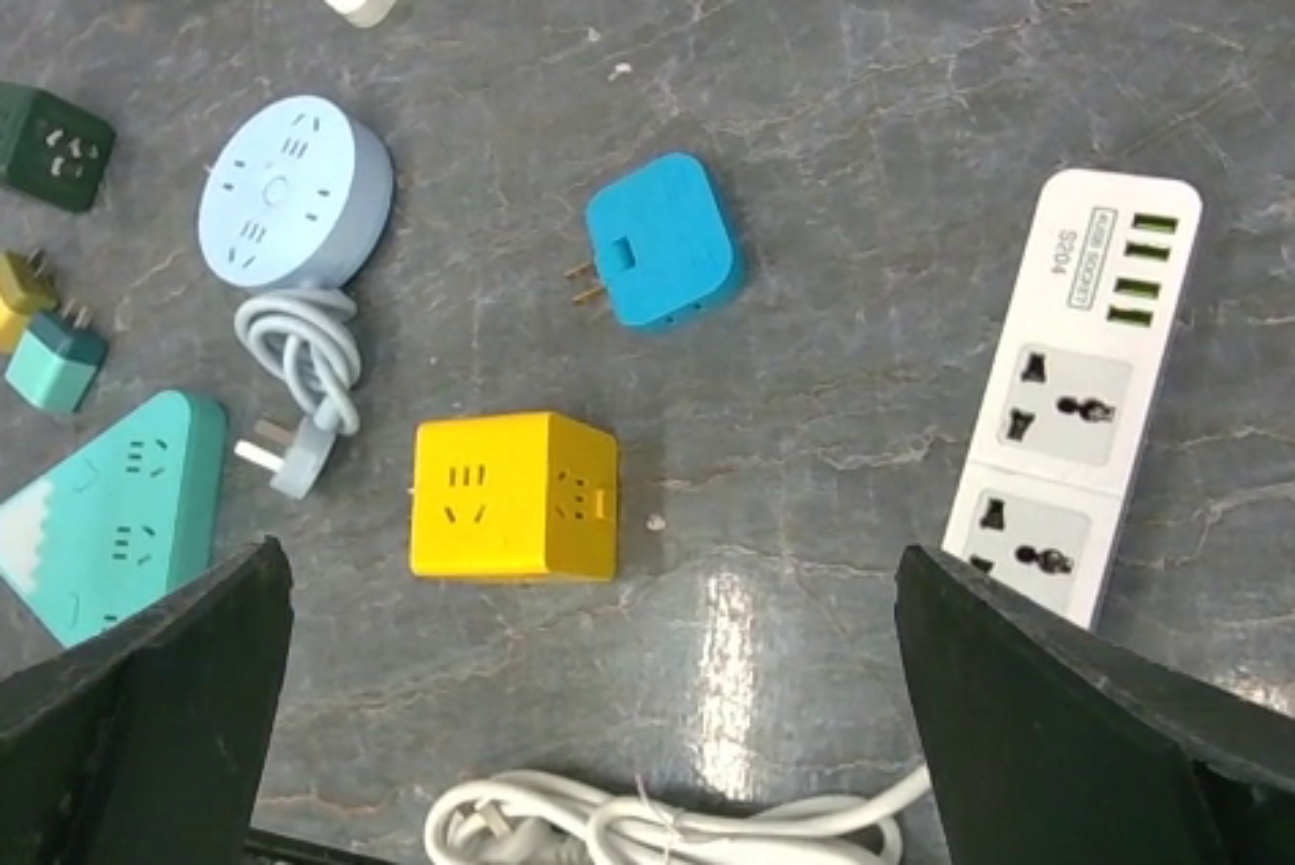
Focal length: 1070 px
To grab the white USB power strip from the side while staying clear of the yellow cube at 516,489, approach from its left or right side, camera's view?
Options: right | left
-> right
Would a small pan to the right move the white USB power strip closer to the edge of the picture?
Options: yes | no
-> no
